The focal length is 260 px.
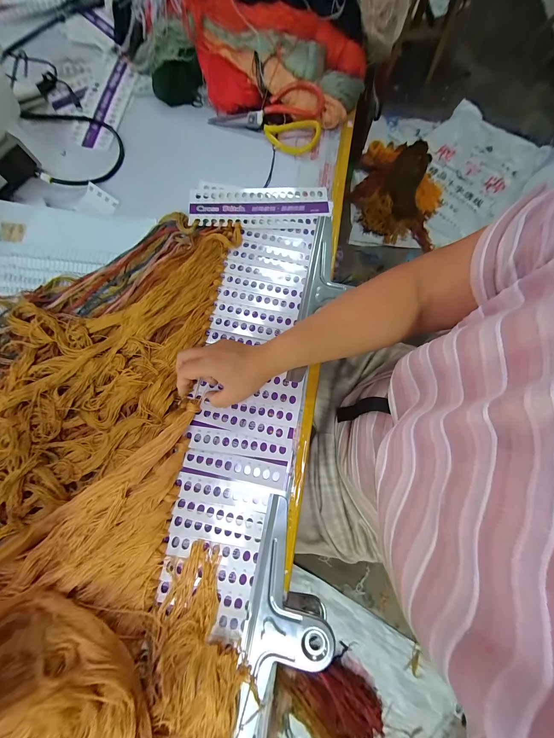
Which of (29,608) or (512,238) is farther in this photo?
(29,608)

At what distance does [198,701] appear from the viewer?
11.83 inches

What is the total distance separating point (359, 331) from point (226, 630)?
0.404 m

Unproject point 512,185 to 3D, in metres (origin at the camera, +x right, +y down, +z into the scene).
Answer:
(1.072, -0.837, 1.193)

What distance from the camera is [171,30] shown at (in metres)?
0.458

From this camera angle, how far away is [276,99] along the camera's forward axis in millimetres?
485

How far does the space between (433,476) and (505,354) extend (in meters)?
0.112

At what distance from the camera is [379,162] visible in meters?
1.235

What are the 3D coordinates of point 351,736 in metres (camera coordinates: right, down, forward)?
(0.212, 1.040, 0.741)

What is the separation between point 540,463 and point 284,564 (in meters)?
0.306

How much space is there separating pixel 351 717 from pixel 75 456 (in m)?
1.072

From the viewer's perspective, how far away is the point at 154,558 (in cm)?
32.8

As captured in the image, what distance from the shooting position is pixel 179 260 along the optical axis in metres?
0.413

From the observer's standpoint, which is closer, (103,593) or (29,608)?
(29,608)

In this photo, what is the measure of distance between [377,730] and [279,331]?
3.882ft

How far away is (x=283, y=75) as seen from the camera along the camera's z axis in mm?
461

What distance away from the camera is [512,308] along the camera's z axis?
0.679 ft

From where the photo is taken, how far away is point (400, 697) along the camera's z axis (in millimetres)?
774

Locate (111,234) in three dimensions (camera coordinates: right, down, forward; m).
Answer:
(-0.285, -0.231, 0.450)

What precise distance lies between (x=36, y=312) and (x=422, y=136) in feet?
5.596

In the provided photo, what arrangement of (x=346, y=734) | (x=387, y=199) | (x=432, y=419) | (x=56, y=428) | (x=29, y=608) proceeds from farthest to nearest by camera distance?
(x=387, y=199)
(x=346, y=734)
(x=56, y=428)
(x=29, y=608)
(x=432, y=419)

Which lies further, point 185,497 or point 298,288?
point 298,288

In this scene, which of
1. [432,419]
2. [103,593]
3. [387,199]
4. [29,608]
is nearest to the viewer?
[432,419]
